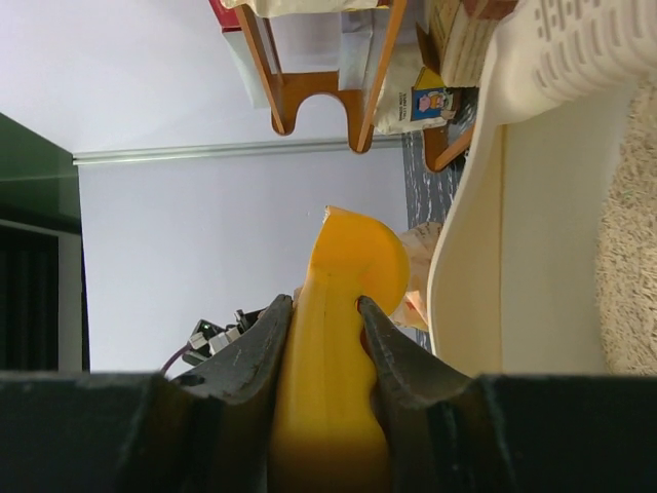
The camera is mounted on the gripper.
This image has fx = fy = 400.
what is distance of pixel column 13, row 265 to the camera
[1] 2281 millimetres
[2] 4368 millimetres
[1] 2281 millimetres
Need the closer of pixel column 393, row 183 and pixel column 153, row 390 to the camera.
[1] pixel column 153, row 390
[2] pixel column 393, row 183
[1] pixel column 153, row 390
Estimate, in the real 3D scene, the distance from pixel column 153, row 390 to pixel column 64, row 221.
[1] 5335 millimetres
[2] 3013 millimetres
[2] 3013 millimetres
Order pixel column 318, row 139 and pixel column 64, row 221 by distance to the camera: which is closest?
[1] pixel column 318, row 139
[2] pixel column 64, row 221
[1] pixel column 318, row 139
